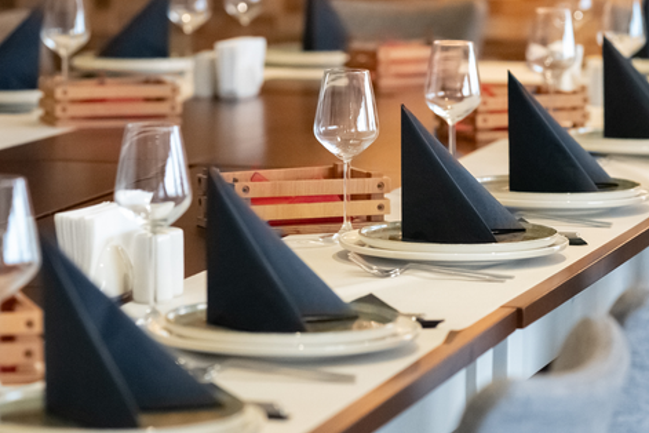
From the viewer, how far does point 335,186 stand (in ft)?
10.3

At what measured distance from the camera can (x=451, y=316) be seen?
7.76 feet

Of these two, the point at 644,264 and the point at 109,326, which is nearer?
the point at 109,326

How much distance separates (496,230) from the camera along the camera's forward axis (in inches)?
114

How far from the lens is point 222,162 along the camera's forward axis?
13.2ft

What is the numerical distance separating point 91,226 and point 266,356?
0.38 m

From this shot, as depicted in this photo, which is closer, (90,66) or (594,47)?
(90,66)

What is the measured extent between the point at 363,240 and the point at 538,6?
599cm

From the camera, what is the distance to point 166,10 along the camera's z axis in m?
6.17

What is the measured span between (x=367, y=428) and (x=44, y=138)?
9.42 feet

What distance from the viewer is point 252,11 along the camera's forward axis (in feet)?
23.0

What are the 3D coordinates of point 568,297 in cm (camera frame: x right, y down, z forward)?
(28, 9, 265)

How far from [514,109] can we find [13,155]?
1.21 metres

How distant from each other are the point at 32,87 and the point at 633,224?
254cm

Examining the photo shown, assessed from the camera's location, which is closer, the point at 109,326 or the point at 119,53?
the point at 109,326

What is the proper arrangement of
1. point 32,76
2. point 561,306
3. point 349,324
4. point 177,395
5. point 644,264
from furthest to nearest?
point 32,76, point 644,264, point 561,306, point 349,324, point 177,395

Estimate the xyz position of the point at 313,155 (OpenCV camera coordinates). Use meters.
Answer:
(-0.02, -0.11, 4.16)

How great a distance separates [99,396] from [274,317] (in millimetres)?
462

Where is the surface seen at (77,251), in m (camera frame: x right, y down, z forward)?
(-0.26, 0.04, 2.44)

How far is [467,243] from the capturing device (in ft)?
9.14

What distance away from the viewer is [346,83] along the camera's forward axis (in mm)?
2928

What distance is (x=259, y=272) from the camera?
6.96ft

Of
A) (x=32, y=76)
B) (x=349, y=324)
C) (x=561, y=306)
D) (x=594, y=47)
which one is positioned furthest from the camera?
(x=594, y=47)
